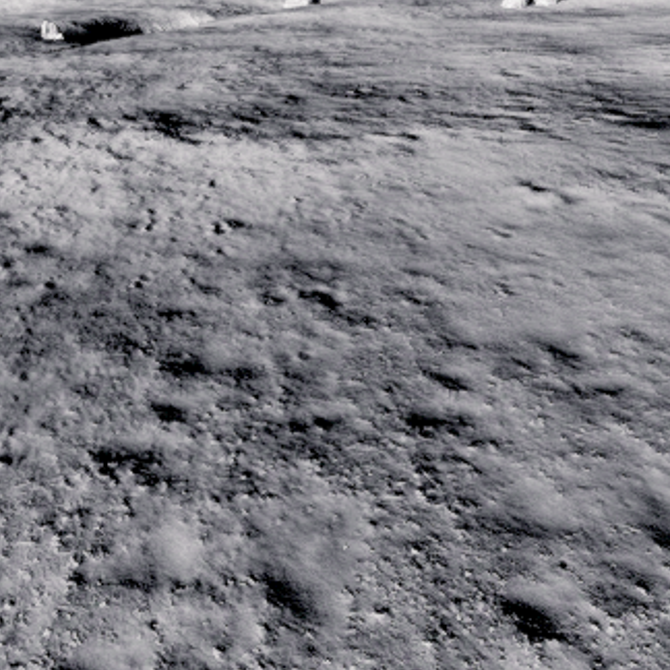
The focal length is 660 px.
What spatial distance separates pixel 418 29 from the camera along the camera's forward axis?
5864 centimetres

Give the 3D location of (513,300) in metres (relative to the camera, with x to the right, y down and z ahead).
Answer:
(3.35, -0.65, 11.96)

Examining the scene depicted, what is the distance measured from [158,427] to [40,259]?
7.95 m

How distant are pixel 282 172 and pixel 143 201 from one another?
425 cm

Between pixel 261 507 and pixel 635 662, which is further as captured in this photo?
pixel 261 507

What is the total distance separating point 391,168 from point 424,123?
22.0ft

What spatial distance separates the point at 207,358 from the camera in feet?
36.8

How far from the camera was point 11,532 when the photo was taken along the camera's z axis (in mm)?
8213

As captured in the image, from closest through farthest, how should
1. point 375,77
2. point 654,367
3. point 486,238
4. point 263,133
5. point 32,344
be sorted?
point 654,367 < point 32,344 < point 486,238 < point 263,133 < point 375,77

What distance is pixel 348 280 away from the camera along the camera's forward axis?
13396mm

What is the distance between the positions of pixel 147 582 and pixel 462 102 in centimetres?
2685

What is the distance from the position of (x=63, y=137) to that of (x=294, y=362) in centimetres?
2108

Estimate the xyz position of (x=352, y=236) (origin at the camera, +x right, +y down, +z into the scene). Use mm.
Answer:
(471, -2340, 15508)

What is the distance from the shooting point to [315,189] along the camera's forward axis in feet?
62.5

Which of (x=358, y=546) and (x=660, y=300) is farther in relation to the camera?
(x=660, y=300)

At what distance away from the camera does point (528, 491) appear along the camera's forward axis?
25.4 feet

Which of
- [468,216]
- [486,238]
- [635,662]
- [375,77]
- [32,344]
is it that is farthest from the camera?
[375,77]

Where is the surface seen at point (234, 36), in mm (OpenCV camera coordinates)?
(-8875, -27368, 60685)

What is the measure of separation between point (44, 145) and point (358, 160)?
41.4 feet

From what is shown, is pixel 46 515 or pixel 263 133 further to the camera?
pixel 263 133

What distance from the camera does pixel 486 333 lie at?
433 inches

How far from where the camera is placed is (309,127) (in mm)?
26529

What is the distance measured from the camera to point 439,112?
90.5ft
